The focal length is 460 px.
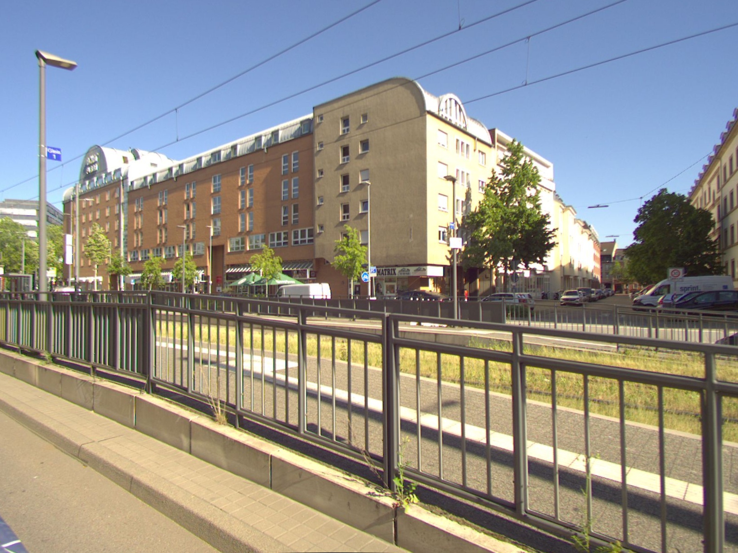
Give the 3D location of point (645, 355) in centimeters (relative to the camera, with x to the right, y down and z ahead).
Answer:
(548, 152, 956)

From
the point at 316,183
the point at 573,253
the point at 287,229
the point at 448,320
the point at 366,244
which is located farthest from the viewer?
the point at 573,253

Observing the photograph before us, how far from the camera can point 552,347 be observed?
416 inches

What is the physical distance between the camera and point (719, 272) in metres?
34.7

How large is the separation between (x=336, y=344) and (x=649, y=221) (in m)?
47.5

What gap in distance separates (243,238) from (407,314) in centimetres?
4263

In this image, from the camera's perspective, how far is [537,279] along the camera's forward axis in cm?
6279

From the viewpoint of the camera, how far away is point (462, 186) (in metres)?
43.6

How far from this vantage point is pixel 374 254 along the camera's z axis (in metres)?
41.2

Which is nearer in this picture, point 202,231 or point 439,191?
point 439,191

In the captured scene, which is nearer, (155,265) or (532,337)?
(532,337)

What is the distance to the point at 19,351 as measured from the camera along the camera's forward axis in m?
6.96

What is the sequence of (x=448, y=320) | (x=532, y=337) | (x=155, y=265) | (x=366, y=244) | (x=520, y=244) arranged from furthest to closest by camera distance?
(x=155, y=265) → (x=366, y=244) → (x=520, y=244) → (x=448, y=320) → (x=532, y=337)

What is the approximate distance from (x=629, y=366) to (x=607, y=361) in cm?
41

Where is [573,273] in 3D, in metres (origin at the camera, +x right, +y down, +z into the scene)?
(31.92, -0.50, 74.42)

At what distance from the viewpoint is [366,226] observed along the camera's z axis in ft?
138

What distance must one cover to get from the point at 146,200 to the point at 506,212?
184ft

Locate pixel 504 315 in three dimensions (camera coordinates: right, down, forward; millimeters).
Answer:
(3926, 1102, 13712)

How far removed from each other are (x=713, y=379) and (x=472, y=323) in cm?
679

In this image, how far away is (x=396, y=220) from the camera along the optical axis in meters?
39.9

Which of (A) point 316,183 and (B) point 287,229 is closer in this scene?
(A) point 316,183

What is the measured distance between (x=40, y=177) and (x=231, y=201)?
5115 centimetres

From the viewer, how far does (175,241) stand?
64.2 m
